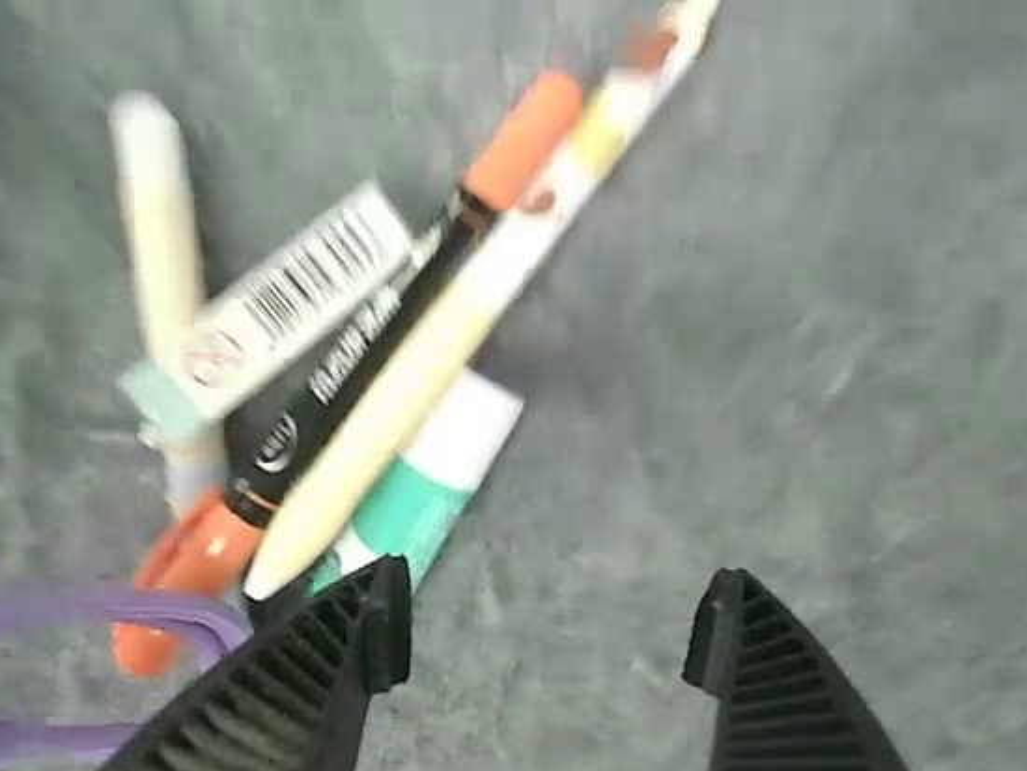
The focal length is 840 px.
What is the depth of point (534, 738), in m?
0.189
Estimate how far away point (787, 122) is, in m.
0.171
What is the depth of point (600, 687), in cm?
18.7
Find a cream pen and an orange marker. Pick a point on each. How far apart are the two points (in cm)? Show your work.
Cream pen: pixel (460, 318), depth: about 15.4 cm
Orange marker: pixel (198, 559), depth: about 16.6 cm
Offset across the image: about 6.9 cm
Depth offset = 16.6 - 15.4 = 1.2 cm
Straight-line distance = sqrt(offset across the image^2 + depth offset^2) = sqrt(6.9^2 + 1.2^2) = 7.0 cm
